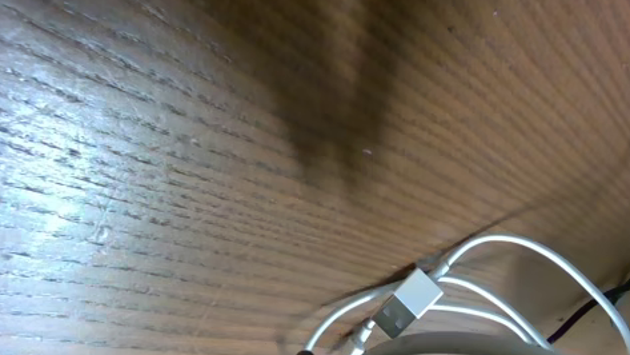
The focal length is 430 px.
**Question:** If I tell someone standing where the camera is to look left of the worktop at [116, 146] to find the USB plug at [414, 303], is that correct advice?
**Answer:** no

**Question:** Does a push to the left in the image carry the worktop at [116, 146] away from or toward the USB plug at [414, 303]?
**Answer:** away from

